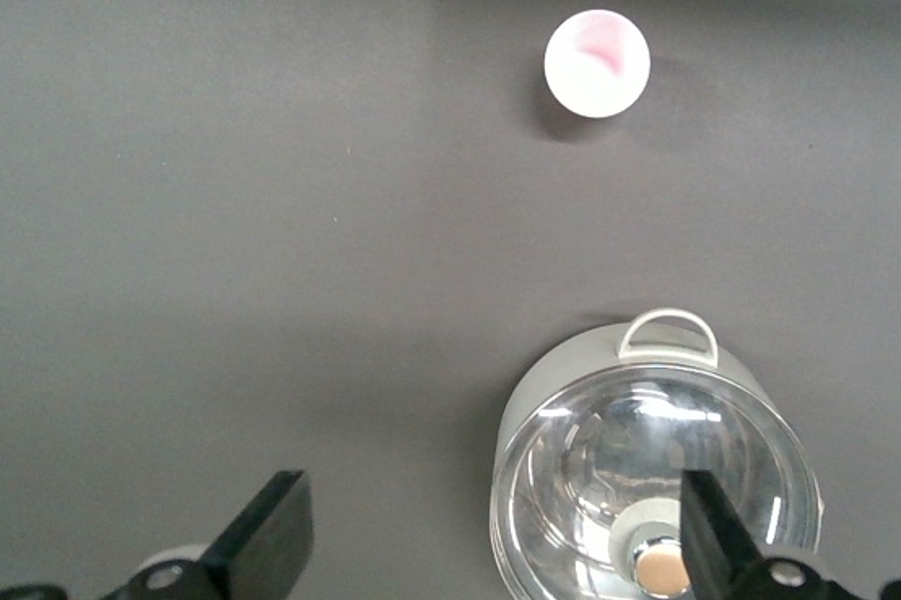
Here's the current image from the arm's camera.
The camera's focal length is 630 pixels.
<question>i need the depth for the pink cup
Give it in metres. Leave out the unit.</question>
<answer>0.511</answer>
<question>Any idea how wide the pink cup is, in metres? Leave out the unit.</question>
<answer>0.079</answer>
